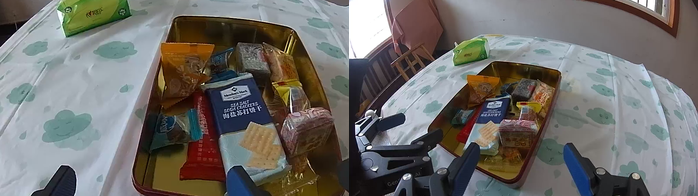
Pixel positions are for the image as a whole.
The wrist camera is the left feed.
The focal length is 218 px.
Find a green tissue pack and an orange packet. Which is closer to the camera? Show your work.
Green tissue pack: pixel (92, 11), depth ≈ 36.0 cm
Orange packet: pixel (184, 73), depth ≈ 22.4 cm
Compare the depths: 22.4 < 36.0
Answer: orange packet
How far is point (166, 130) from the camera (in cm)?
19.7
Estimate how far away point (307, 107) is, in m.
0.175
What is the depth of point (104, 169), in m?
0.210
